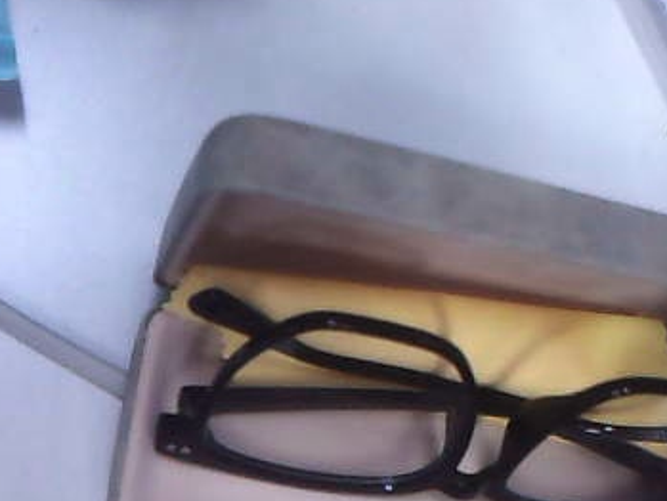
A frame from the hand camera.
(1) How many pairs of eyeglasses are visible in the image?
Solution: There is one pair of eyeglasses visible.
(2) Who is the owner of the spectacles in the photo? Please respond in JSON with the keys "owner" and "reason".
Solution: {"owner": null, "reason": "The photo does not show who owns the spectacles."}
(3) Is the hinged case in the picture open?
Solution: Yes, the case is open.
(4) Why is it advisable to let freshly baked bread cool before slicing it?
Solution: Cooling allows the crumb to set, so that the bread slices cleanly without becoming gummy.
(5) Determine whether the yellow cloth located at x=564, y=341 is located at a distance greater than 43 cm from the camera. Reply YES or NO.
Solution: NO.
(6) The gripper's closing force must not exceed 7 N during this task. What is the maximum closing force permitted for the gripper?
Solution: 7 N.
